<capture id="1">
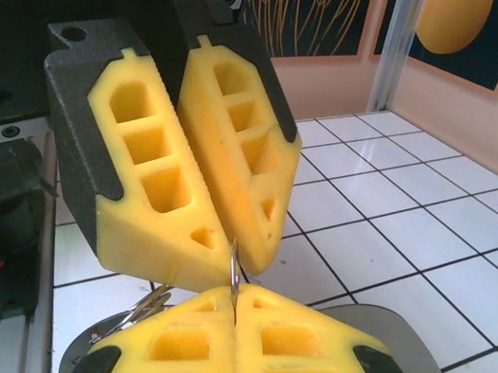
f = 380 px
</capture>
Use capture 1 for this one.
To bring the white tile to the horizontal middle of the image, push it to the left.
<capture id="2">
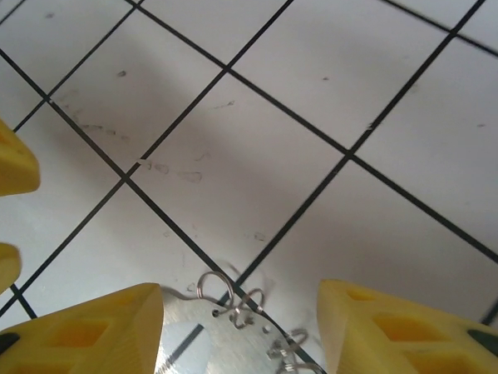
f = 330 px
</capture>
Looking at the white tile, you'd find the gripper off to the left in this shot.
